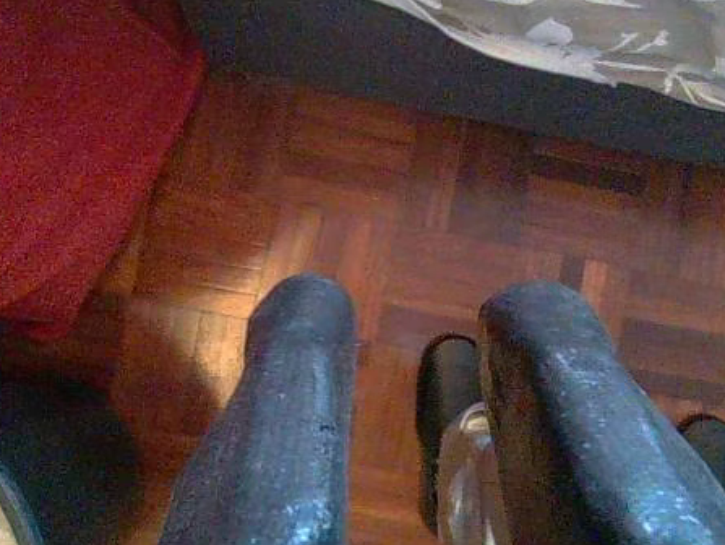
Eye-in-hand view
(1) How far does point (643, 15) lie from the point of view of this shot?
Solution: That's 38.4 cm.
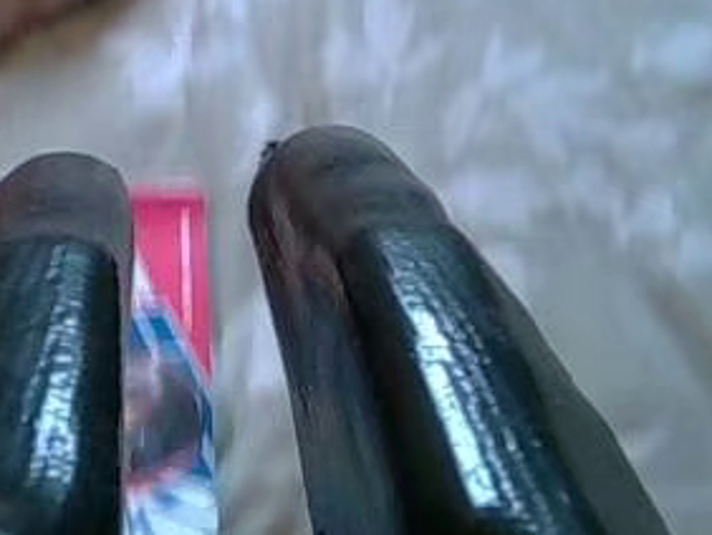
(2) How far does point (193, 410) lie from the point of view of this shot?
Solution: That's 35.2 cm.
